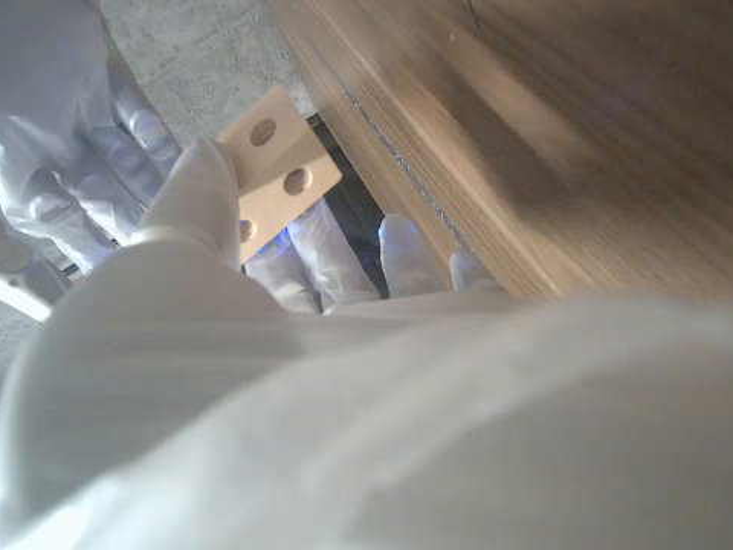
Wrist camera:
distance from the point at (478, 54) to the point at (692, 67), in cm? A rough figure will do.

10 cm

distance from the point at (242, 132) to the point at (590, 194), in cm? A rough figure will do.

15 cm

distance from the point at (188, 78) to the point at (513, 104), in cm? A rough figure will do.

71 cm

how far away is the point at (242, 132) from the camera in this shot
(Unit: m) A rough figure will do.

0.14 m

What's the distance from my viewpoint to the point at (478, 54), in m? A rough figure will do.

0.17 m

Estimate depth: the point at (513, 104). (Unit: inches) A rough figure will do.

7 in

